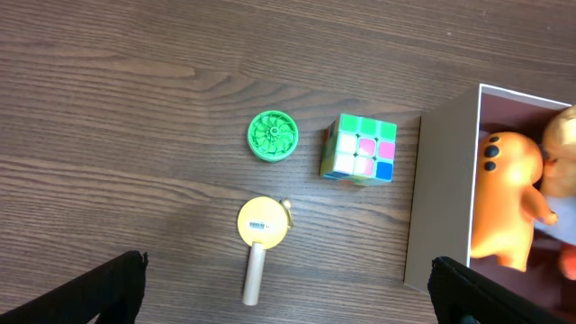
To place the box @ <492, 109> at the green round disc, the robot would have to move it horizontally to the left in the image.
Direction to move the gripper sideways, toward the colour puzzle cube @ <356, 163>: right.
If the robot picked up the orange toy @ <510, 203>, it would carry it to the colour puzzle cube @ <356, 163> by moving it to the left in the frame.
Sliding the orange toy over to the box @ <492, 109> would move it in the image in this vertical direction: up.
